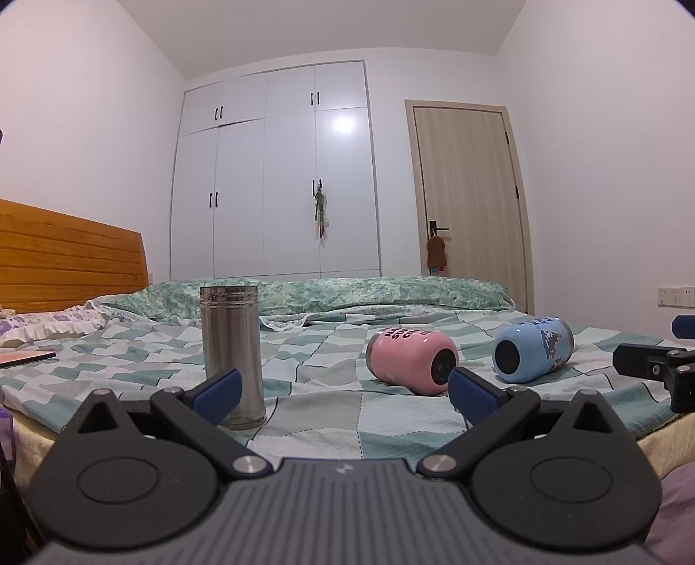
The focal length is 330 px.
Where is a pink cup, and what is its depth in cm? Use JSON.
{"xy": [418, 360], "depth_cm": 37.6}
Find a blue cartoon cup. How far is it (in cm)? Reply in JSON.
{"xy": [529, 350], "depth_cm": 36.6}
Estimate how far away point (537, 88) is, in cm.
182.0
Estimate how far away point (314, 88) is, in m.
2.414
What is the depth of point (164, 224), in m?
2.387
